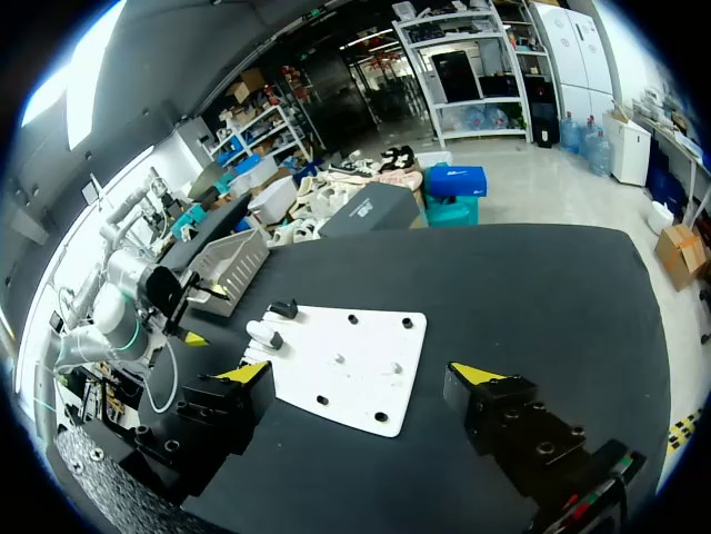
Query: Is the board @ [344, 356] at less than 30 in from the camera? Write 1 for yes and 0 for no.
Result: 1
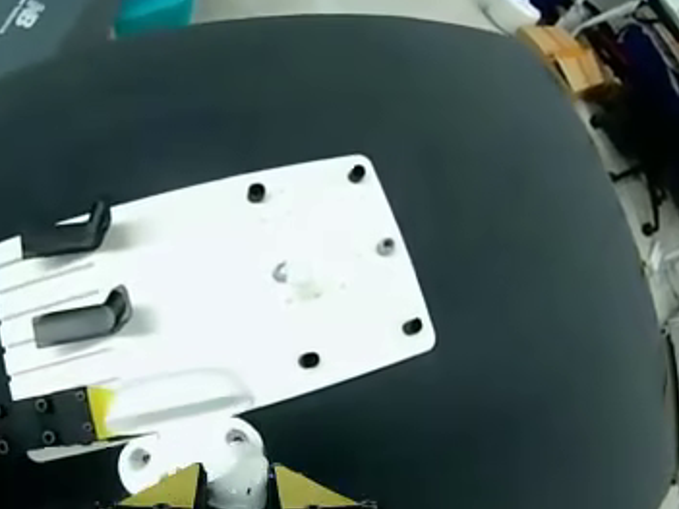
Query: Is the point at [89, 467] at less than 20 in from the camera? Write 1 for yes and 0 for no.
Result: 1
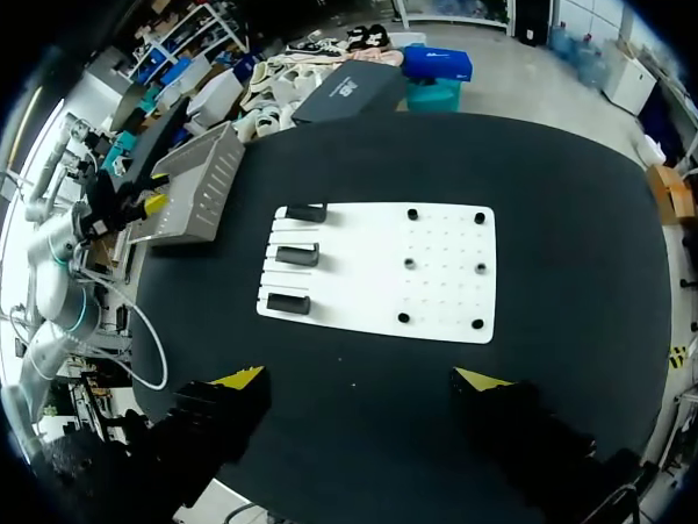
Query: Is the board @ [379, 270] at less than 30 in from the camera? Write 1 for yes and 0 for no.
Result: 1
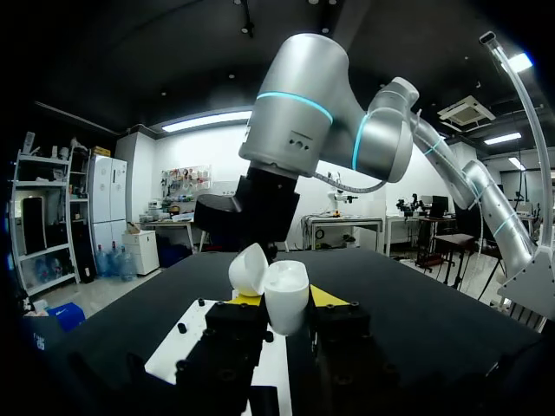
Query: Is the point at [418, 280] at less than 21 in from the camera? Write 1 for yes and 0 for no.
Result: 1
